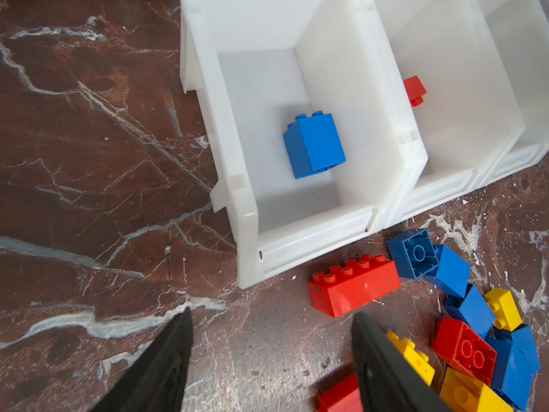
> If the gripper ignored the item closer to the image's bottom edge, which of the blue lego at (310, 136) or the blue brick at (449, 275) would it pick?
the blue lego
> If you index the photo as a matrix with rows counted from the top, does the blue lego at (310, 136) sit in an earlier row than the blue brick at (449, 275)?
yes
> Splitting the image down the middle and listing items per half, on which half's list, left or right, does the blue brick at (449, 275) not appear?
left
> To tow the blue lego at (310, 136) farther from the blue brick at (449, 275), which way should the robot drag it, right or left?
left
